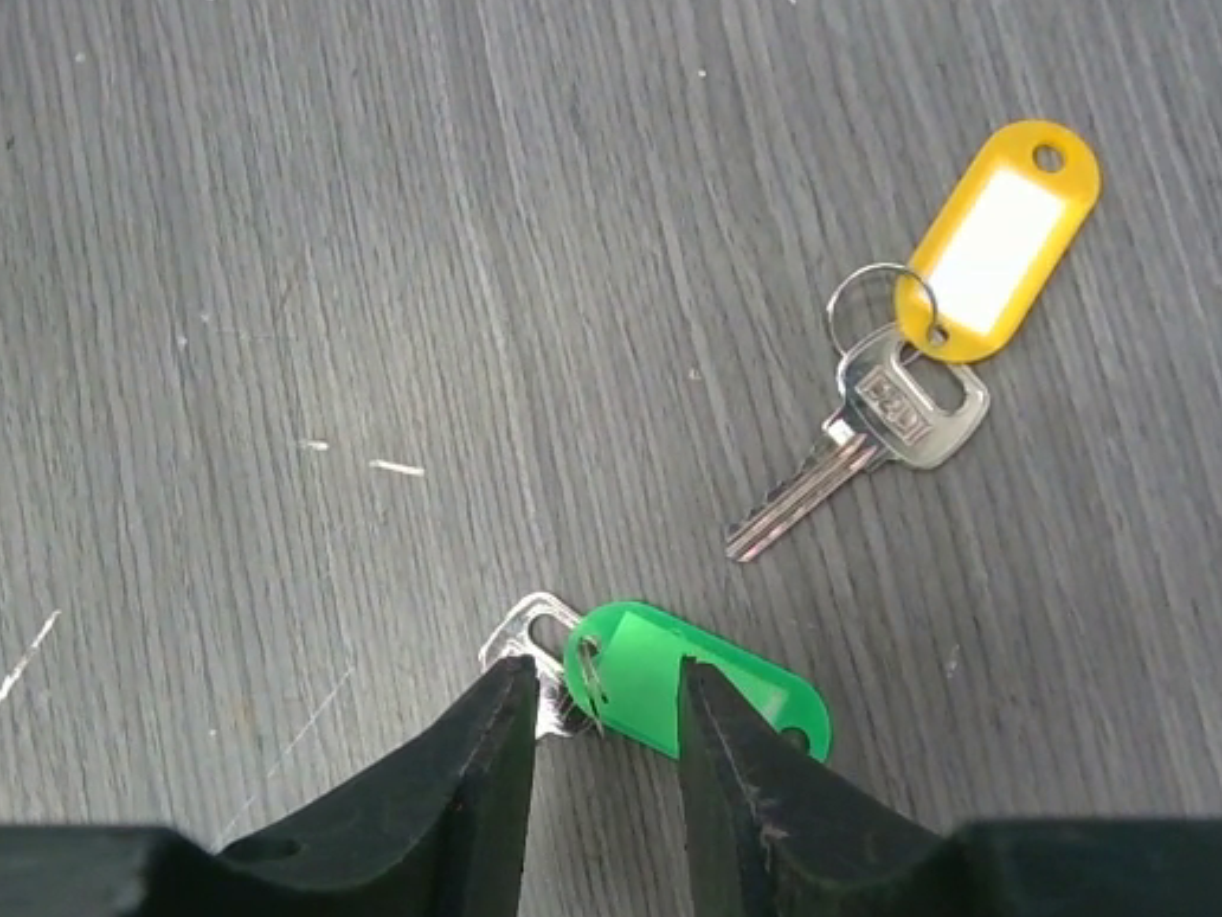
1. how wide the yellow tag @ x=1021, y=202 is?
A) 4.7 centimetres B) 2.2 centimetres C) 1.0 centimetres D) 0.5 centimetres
B
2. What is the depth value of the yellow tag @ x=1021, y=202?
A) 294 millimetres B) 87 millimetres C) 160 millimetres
C
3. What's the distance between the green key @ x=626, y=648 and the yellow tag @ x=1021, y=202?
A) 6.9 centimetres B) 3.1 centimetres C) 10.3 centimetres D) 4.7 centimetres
C
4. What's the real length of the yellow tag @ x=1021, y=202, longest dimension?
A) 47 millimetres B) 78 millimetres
A
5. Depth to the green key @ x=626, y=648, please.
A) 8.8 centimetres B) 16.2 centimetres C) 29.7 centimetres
B
